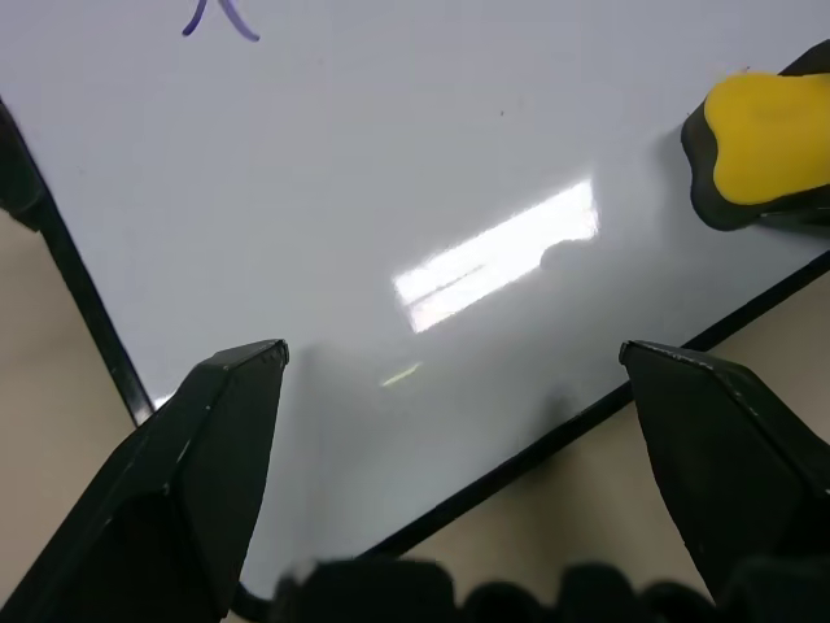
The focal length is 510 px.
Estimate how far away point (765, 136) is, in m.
0.116
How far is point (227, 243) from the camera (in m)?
0.126
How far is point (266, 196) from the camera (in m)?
0.129
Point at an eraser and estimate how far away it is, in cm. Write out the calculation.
Position in the image: (767, 135)
Edges: (755, 73), (755, 223)
Size in the image = 223 - 73 = 150 px
True size ≈ 3.5 cm
Distance from the camera = focal length * true size / size in the image = 510 * 3.5 / 150 = 11.9 cm
